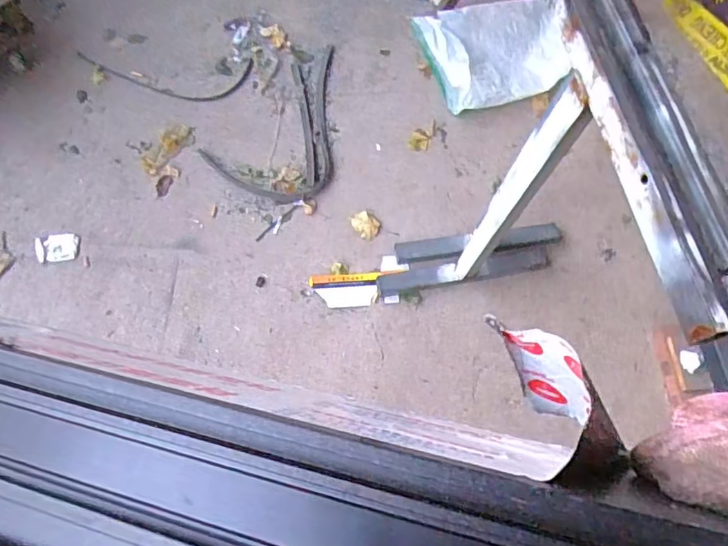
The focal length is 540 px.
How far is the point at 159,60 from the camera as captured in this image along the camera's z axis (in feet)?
6.242

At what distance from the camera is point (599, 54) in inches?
31.96

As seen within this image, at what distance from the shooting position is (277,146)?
5.690 ft

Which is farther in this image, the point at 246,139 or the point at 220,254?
the point at 246,139

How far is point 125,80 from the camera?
1.819 meters

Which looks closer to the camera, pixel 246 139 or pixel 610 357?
pixel 610 357

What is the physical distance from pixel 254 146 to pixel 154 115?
1.118 ft

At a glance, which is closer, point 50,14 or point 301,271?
point 301,271

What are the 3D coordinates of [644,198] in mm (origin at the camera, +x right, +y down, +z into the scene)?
(393, -105, 750)

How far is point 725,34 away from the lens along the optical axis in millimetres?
1789

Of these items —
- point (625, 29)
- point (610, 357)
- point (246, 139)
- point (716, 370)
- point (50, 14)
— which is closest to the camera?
point (625, 29)

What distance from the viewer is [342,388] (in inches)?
56.87

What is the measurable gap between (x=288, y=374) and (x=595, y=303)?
36.39 inches

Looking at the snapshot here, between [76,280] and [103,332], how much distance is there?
0.592 feet

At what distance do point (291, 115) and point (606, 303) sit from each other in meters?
1.163

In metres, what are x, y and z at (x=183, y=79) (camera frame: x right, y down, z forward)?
(-0.620, -0.665, 1.841)

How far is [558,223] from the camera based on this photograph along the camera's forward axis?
164.1cm

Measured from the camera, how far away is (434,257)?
1.577m

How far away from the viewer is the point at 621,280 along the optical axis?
1.609 metres

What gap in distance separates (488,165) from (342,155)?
1.550ft

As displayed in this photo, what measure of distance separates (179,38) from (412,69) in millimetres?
860

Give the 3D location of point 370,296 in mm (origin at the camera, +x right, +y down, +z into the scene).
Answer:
(19, 67, 1543)

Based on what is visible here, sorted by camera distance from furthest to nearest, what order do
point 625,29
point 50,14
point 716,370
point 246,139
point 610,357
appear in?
point 50,14 → point 246,139 → point 610,357 → point 716,370 → point 625,29
